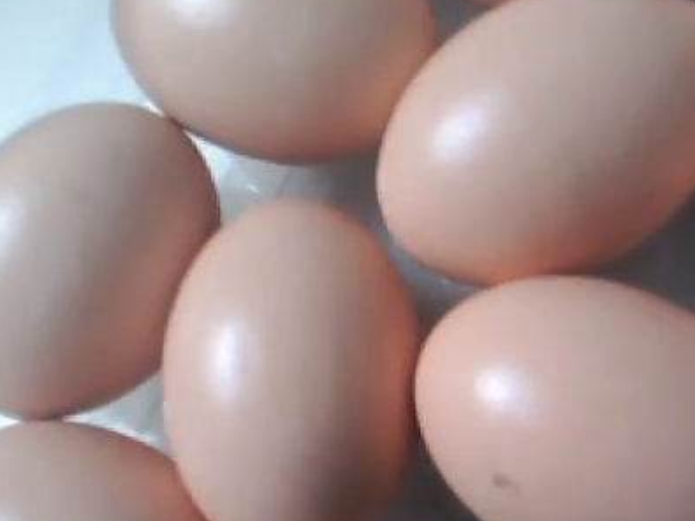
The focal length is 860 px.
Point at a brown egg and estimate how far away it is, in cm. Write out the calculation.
Location: (563, 124)
Endpoints: (475, 21), (636, 241)
Size in pixels = sqrt((636 - 475)**2 + (241 - 21)**2) = 273 px
Actual size ~ 3.9 cm
Depth = focal length * actual size / size in pixels = 860 * 3.9 / 273 = 12.3 cm
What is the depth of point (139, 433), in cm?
17.7
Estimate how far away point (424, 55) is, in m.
0.141
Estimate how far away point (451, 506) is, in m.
0.160
